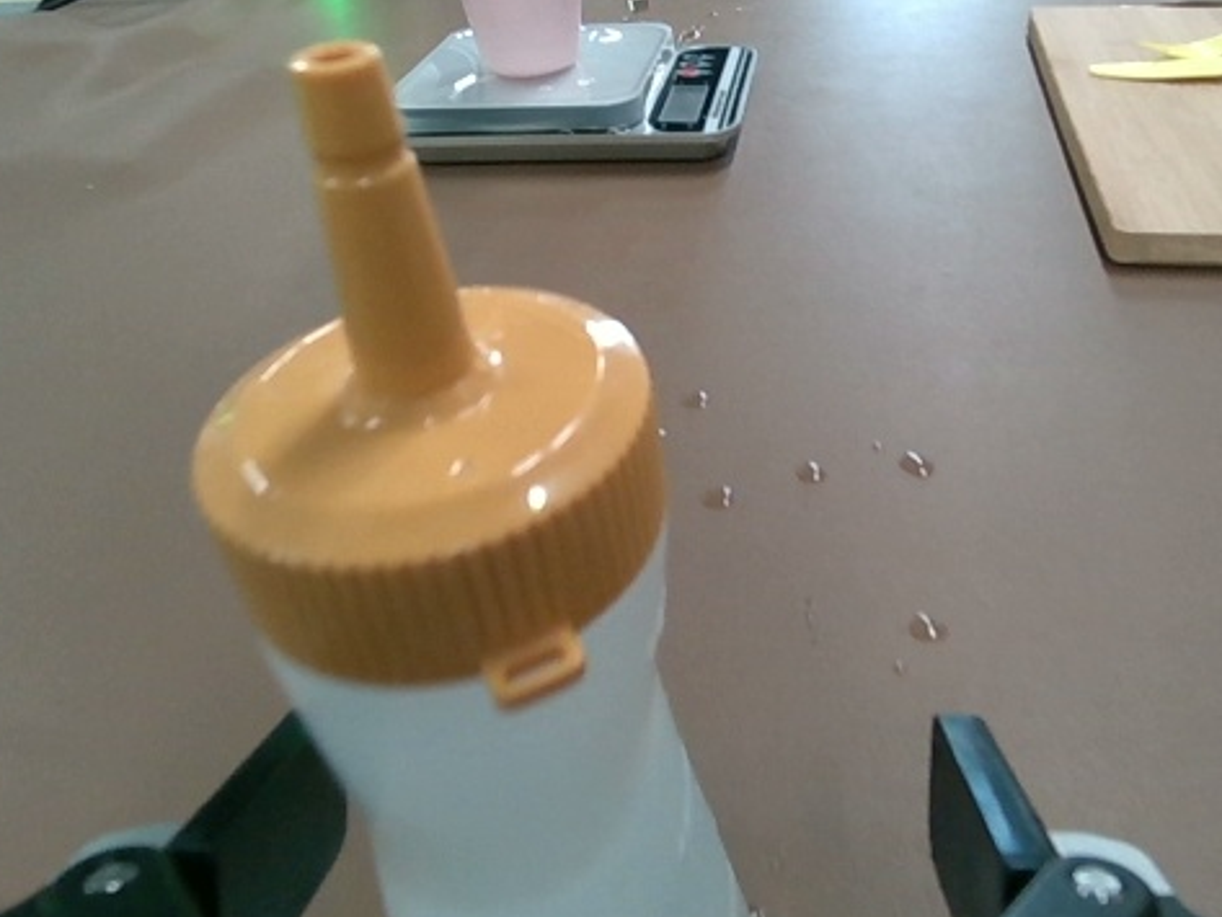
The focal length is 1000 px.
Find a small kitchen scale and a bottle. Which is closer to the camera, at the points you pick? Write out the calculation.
Small kitchen scale: at (639, 96), depth ~ 54.0 cm
Bottle: at (432, 476), depth ~ 9.1 cm
Depths: 9.1 < 54.0
Answer: bottle
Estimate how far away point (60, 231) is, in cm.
52.8
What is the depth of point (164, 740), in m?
0.266
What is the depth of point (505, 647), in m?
0.092
